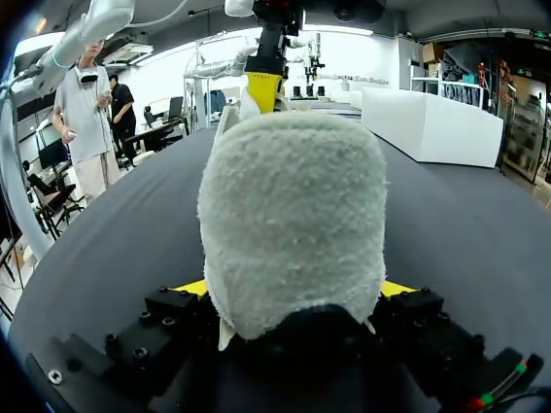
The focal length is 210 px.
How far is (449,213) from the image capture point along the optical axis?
182mm

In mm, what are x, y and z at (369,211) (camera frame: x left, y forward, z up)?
(-31, 61, -2)

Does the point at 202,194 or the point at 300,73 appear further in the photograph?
the point at 300,73

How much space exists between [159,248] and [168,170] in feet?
0.84

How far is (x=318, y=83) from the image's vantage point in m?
3.40

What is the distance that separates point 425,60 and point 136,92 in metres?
7.15

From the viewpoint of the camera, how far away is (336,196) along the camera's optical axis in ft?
0.19

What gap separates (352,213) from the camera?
0.197 ft

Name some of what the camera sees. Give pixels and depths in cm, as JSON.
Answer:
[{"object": "shoe", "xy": [291, 210], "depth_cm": 5.9}]

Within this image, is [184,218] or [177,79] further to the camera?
[177,79]

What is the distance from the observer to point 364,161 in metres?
0.06

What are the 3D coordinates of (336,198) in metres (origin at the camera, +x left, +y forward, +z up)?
(-0.018, 0.059, 0.002)

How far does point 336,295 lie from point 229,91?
15.467ft

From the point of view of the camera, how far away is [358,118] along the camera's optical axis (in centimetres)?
98.7

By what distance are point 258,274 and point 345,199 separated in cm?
3.6

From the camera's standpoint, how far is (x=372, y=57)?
131.21 inches

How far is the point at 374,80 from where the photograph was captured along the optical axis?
10.054 feet

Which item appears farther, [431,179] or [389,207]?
[431,179]
